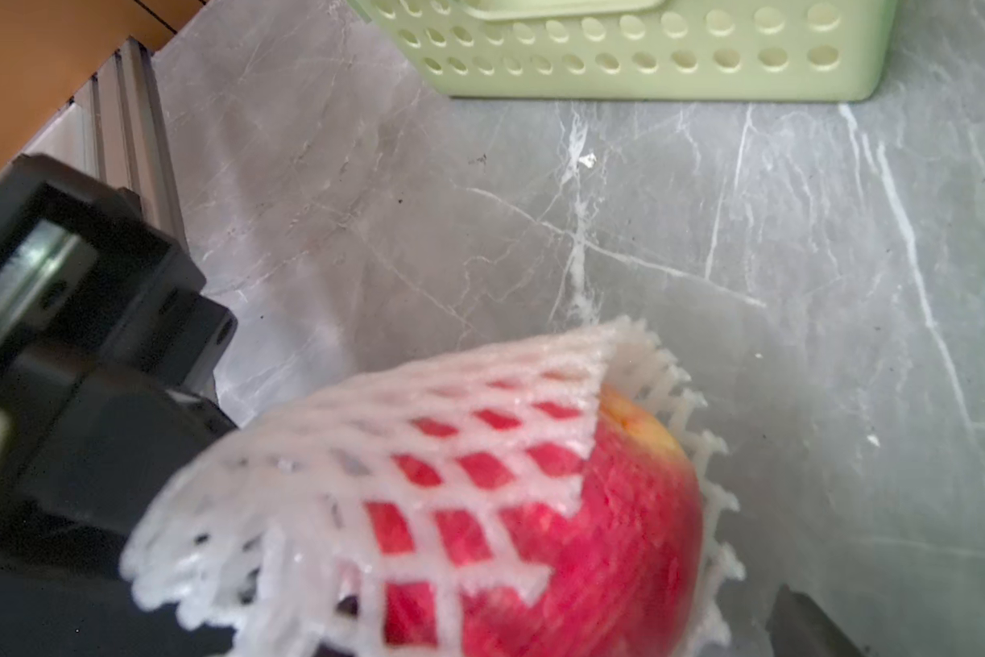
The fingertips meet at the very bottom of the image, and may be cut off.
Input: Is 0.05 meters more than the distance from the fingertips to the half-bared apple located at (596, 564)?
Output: yes
